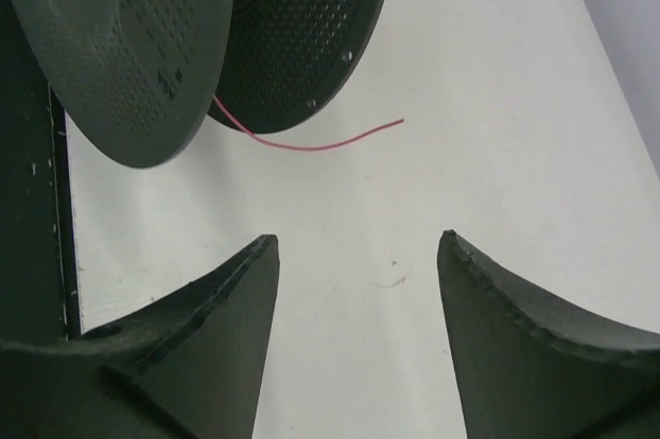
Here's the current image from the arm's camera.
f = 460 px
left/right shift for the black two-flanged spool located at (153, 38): 65mm left
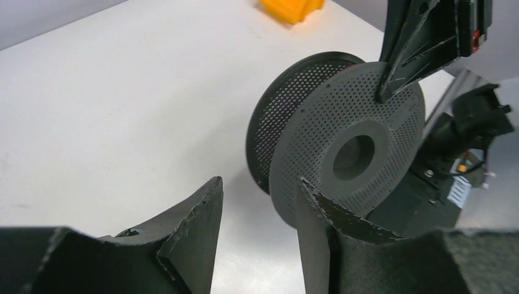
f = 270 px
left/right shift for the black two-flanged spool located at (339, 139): 75mm right
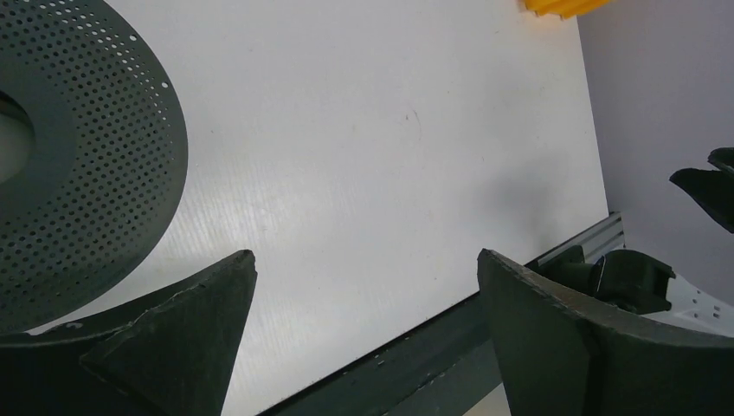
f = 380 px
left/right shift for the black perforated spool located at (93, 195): 149mm left
